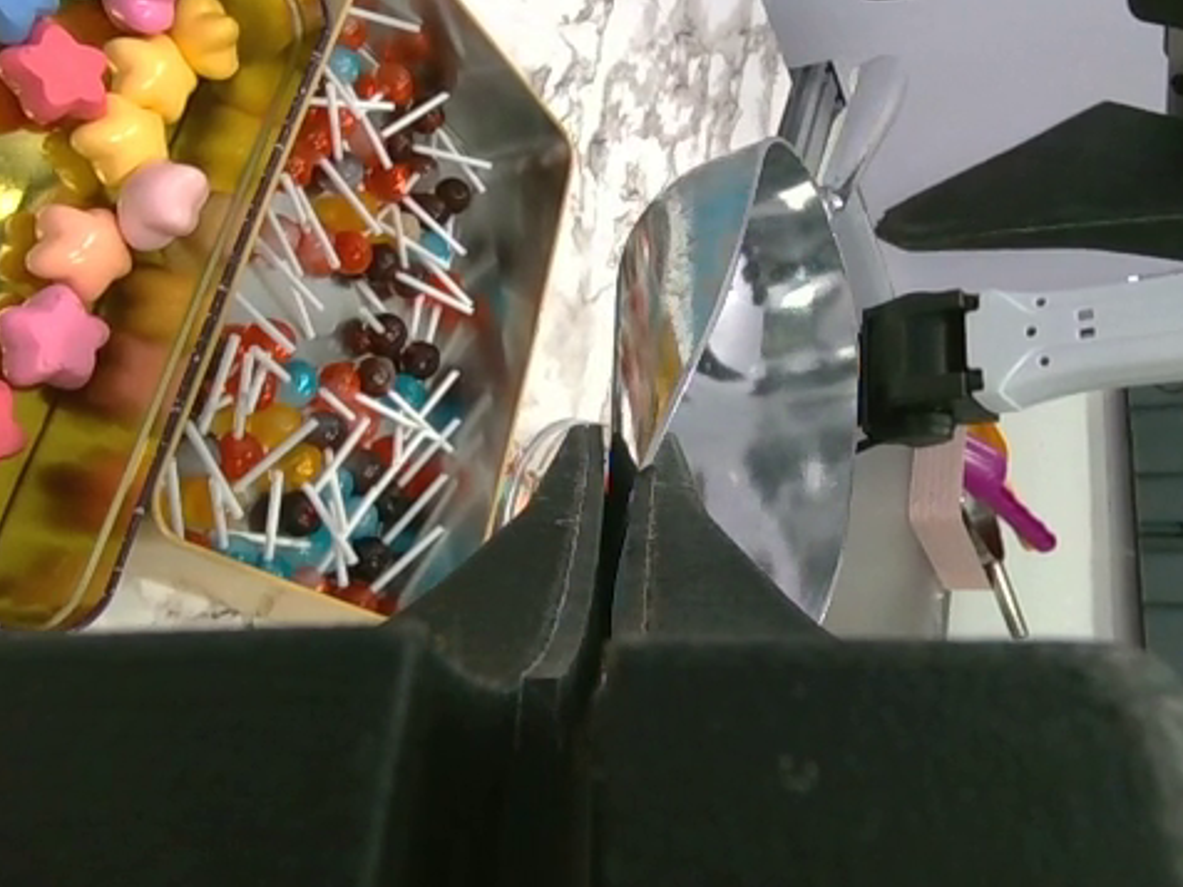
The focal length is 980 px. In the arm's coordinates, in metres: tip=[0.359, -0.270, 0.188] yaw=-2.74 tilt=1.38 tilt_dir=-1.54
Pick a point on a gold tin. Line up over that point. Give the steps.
Gold tin: pixel (48, 525)
Spot straight below the gripper: (124, 491)
Offset right in the image ≈ -0.003 m
Offset up in the image ≈ -0.007 m
Image right, in the arm's axes = (cos(yaw), sin(yaw)) = (cos(-2.74), sin(-2.74)) = (-0.920, -0.391)
Image up, in the arm's axes = (-sin(yaw), cos(yaw)) = (0.391, -0.920)
Move = offset right × image right + offset up × image up = -0.003 × (-0.920, -0.391) + (-0.007) × (0.391, -0.920) = (0.000, 0.008) m
New position = tip + move = (0.359, -0.270) + (0.000, 0.008) = (0.359, -0.262) m
Length of the move = √(0.000² + 0.008²) = 0.008 m
Already lined up (within 0.02 m)? 0.008 < 0.02, so yes
